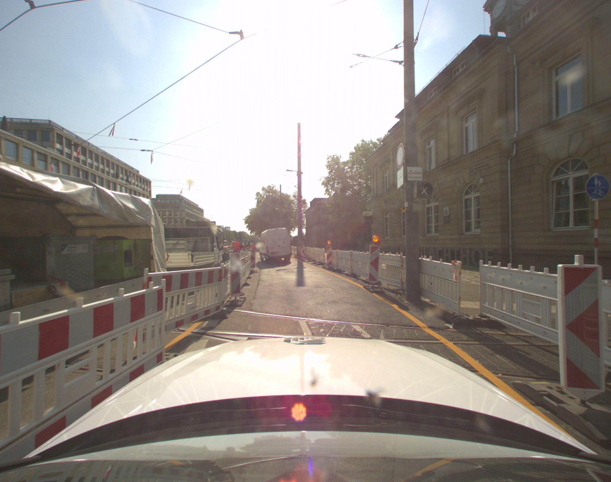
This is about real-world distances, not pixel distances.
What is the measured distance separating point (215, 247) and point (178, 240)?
2054mm

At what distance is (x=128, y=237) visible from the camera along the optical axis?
18.9 ft

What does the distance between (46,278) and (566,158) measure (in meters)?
15.8

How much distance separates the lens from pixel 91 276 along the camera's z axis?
14.2ft

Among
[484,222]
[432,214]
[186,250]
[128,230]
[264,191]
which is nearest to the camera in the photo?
[128,230]

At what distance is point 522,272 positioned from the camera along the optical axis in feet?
33.3

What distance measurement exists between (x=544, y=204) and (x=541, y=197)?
1.13 feet

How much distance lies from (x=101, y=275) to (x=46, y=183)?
6206 centimetres

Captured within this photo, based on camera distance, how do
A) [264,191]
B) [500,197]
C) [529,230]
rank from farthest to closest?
[264,191] > [500,197] > [529,230]

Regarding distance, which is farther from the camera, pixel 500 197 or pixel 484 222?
pixel 484 222

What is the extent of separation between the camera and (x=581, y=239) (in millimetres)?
9412

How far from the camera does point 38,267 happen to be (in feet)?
11.7

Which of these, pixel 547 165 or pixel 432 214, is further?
pixel 432 214

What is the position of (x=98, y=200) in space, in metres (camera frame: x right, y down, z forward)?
(-3.25, -0.62, 3.92)

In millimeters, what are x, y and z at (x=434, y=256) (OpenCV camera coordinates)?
(8067, 963, 15957)

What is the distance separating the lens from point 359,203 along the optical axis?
4277 centimetres

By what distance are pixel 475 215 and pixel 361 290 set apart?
34.2 feet

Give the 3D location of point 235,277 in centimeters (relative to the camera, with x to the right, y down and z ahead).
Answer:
(-179, 92, 650)

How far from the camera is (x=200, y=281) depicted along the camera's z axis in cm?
447

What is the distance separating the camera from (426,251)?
55.0ft

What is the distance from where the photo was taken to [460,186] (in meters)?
14.4

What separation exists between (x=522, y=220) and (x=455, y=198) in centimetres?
375

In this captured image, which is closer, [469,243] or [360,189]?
[469,243]
